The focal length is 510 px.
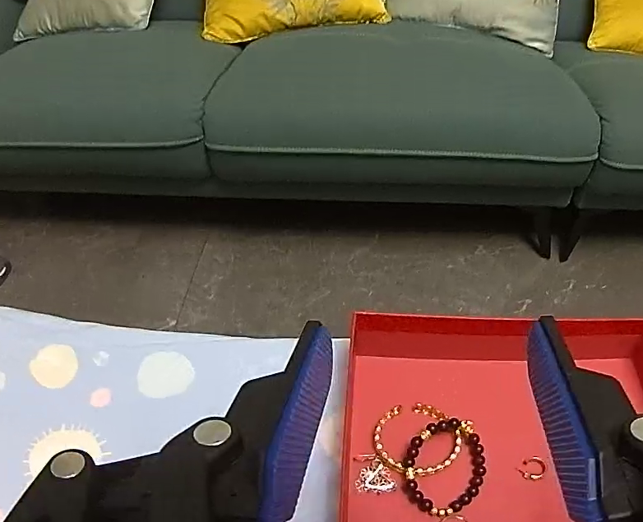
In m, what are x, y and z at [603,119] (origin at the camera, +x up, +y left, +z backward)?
(0.257, -0.512, -0.805)

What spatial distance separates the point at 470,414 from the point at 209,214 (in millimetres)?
953

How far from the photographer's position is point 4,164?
88.6 cm

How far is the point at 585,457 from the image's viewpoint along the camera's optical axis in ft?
0.242

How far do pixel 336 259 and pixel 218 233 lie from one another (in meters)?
0.280

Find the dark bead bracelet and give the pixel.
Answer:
(447, 466)

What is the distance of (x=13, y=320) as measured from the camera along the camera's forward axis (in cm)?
41.4

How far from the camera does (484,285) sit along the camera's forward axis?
3.278ft

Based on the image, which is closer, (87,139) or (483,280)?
(87,139)

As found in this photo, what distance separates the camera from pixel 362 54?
916 mm

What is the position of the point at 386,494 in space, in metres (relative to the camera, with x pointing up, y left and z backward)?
(-0.151, -0.036, -0.304)

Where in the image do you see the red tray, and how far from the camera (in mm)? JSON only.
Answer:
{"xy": [503, 339], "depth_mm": 363}

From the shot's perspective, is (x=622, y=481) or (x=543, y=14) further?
(x=543, y=14)

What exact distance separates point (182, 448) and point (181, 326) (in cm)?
89.4

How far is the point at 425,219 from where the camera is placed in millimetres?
1162

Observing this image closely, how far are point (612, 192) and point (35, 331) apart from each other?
0.946 meters

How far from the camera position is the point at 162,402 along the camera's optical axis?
36.0 centimetres

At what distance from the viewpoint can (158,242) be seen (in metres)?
1.119

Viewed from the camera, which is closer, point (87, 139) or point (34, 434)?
point (34, 434)
